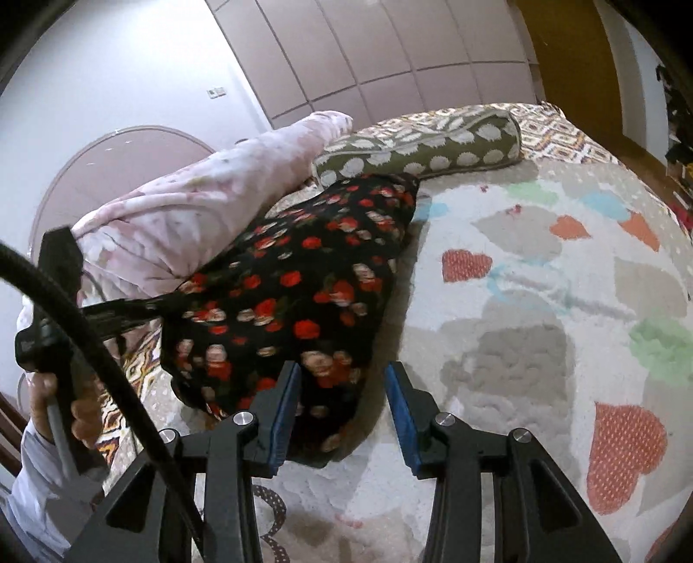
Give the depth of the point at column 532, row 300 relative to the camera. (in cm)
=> The depth is 20.3 centimeters.
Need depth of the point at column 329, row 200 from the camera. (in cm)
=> 27.8 centimeters.
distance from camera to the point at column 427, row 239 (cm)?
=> 32.2 centimeters.
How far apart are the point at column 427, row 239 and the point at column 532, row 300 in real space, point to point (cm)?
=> About 15.8 centimeters apart.
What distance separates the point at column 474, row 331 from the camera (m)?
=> 0.209 meters or so.
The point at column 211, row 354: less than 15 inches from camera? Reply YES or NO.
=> YES
